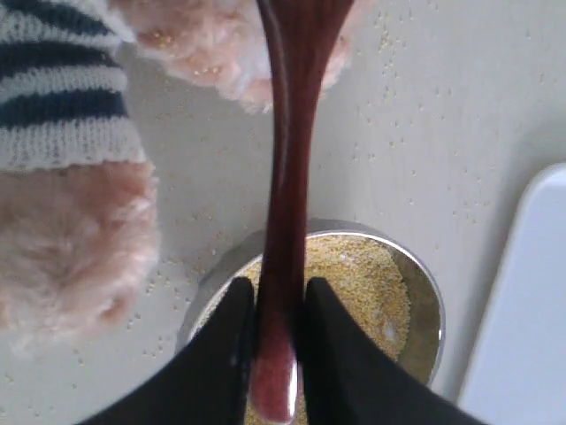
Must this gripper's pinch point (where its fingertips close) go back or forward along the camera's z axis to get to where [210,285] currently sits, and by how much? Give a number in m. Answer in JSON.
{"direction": "forward", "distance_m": 0.071}

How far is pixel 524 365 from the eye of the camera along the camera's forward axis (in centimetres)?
35.5

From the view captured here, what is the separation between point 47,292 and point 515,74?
0.28 m

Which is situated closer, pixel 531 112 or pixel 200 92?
pixel 200 92

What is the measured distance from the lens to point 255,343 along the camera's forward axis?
0.11 metres

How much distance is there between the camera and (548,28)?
0.897 feet

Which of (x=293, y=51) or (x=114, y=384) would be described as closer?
(x=293, y=51)

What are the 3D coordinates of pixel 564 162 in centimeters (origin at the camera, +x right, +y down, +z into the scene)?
(19.9, -2.2, 30.8)

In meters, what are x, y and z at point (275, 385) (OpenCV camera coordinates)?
(-0.001, 0.048, 0.110)

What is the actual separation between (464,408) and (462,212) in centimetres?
16.3

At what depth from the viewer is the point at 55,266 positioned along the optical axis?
0.333ft

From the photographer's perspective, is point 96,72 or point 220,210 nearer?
point 96,72

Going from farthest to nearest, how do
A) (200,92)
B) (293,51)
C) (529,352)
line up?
1. (529,352)
2. (200,92)
3. (293,51)

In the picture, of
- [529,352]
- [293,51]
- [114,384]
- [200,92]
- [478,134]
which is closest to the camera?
[293,51]

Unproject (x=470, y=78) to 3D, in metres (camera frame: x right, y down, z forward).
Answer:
(0.114, -0.070, 0.266)

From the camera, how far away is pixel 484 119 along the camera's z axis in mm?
277

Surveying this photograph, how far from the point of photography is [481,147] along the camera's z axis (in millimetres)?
283

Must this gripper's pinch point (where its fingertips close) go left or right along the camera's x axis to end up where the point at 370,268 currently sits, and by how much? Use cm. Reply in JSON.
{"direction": "right", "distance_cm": 4.7}

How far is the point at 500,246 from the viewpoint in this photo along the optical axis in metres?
0.31

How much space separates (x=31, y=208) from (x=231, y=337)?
0.06 metres

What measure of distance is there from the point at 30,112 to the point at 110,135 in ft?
0.07

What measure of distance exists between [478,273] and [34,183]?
0.29m

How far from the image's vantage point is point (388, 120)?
257 millimetres

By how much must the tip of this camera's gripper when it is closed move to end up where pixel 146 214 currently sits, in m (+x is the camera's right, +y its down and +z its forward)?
(-0.037, -0.026, 0.000)

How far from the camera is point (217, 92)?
0.22 meters

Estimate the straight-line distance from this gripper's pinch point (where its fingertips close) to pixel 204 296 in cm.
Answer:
7.8

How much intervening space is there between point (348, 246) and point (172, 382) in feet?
0.52
